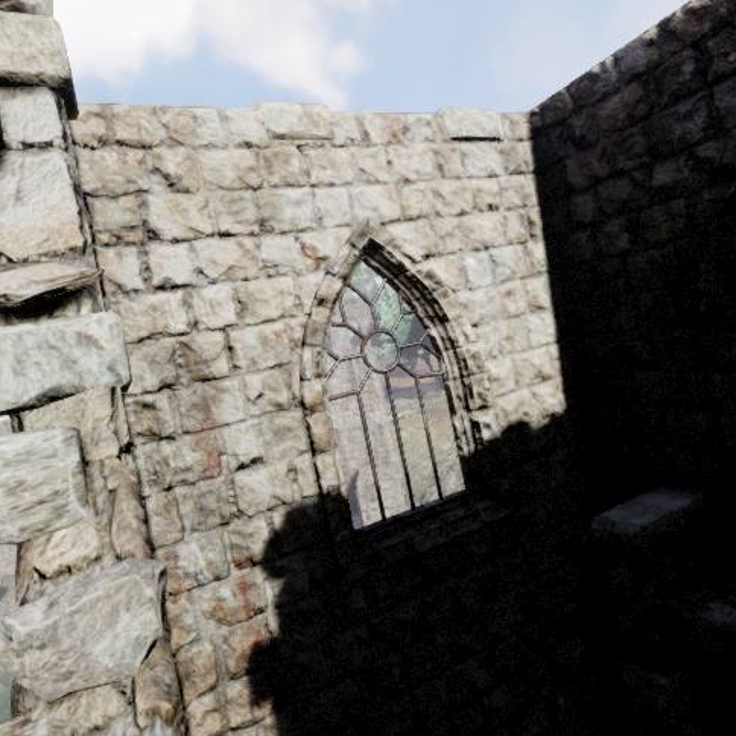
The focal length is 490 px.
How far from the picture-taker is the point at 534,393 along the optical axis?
5850 millimetres

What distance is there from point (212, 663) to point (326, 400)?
2.41m

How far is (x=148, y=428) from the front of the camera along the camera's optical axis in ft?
12.8

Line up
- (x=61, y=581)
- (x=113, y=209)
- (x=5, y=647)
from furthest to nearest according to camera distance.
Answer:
(x=113, y=209) → (x=61, y=581) → (x=5, y=647)

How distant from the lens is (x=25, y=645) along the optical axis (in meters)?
1.31

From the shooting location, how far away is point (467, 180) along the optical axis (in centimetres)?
559

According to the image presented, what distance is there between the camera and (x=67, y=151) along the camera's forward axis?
237cm

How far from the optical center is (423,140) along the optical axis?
534 cm

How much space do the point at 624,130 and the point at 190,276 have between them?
462 centimetres

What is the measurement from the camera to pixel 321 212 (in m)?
4.73

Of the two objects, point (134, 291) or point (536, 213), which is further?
point (536, 213)

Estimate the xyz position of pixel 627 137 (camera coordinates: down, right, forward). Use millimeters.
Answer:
(-2388, 2662, 5111)

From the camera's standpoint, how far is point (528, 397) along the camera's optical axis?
19.0 ft

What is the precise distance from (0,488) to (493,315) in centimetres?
492

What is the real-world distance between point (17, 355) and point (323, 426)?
2.89 meters

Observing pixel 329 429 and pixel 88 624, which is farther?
pixel 329 429

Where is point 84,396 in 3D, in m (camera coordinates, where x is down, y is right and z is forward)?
(0.12, -1.26, 2.09)

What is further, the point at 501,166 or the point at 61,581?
the point at 501,166

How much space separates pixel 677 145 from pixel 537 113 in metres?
1.79

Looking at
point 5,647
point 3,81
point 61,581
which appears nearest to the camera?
point 5,647

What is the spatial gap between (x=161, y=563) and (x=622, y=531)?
171 inches

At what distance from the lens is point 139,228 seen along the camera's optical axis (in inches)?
155

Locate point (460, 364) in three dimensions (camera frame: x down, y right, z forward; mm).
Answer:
(-52, 999, 5442)
